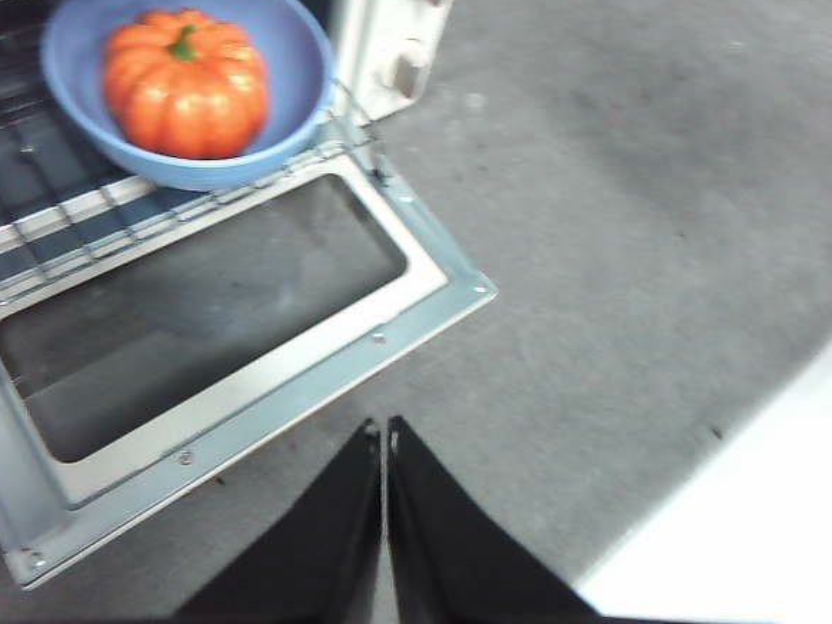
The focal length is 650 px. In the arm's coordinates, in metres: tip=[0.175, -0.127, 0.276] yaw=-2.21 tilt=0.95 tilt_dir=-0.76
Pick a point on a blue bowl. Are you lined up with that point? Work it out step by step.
Blue bowl: pixel (293, 45)
Where the gripper would land if lowered vertically: (307, 609)
Offset right in the picture ≈ -0.034 m
Offset up in the picture ≈ 0.267 m
Picture right, in the arm's axes = (cos(yaw), sin(yaw)) = (cos(-2.21), sin(-2.21)) = (-0.597, -0.803)
Picture up, in the arm's axes = (-sin(yaw), cos(yaw)) = (0.803, -0.597)
Move = offset right × picture right + offset up × picture up = -0.034 × (-0.597, -0.803) + 0.267 × (0.803, -0.597) = (0.235, -0.132) m
New position = tip + move = (0.175, -0.127) + (0.235, -0.132) = (0.410, -0.259) m
Distance to move = √(0.235² + (-0.132)²) = 0.270 m
Lined up (within 0.02 m)? 0.270 ≥ 0.02, so no
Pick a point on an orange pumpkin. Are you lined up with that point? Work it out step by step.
Orange pumpkin: pixel (185, 73)
Where the gripper would land if lowered vertically: (307, 609)
Offset right in the picture ≈ -0.082 m
Offset up in the picture ≈ 0.209 m
Picture right, in the arm's axes = (cos(yaw), sin(yaw)) = (cos(-2.21), sin(-2.21)) = (-0.597, -0.803)
Picture up, in the arm's axes = (-sin(yaw), cos(yaw)) = (0.803, -0.597)
Move = offset right × picture right + offset up × picture up = -0.082 × (-0.597, -0.803) + 0.209 × (0.803, -0.597) = (0.217, -0.059) m
New position = tip + move = (0.175, -0.127) + (0.217, -0.059) = (0.392, -0.186) m
Distance to move = √(0.217² + (-0.059)²) = 0.225 m
Lined up (within 0.02 m)? 0.225 ≥ 0.02, so no
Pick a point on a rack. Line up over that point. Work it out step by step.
Rack: pixel (23, 208)
Where the gripper would land if lowered vertically: (307, 609)
Offset right in the picture ≈ -0.183 m
Offset up in the picture ≈ 0.202 m
Picture right, in the arm's axes = (cos(yaw), sin(yaw)) = (cos(-2.21), sin(-2.21)) = (-0.597, -0.803)
Picture up, in the arm's axes = (-sin(yaw), cos(yaw)) = (0.803, -0.597)
Move = offset right × picture right + offset up × picture up = -0.183 × (-0.597, -0.803) + 0.202 × (0.803, -0.597) = (0.271, 0.026) m
New position = tip + move = (0.175, -0.127) + (0.271, 0.026) = (0.446, -0.101) m
Distance to move = √(0.271² + 0.026²) = 0.272 m
Lined up before moving (within 0.02 m)? 0.272 ≥ 0.02, so no
